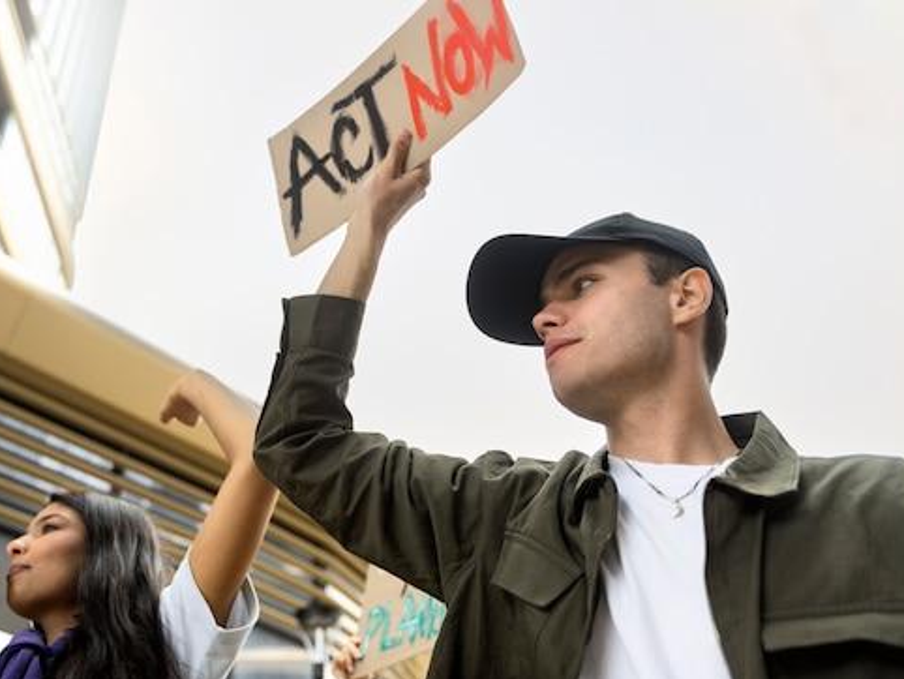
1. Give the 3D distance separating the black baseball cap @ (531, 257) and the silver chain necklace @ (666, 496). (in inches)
My estimate is 13.9 in.
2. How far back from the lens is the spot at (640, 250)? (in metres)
1.814 m or so.
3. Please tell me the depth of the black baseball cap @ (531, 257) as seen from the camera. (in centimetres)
Approximately 184.8 cm.
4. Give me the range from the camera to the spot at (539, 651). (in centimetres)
It's about 153.8 cm away.
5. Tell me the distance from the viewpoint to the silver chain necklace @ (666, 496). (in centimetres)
Close to 164.4 cm.
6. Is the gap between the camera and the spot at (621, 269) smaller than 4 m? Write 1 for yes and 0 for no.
1
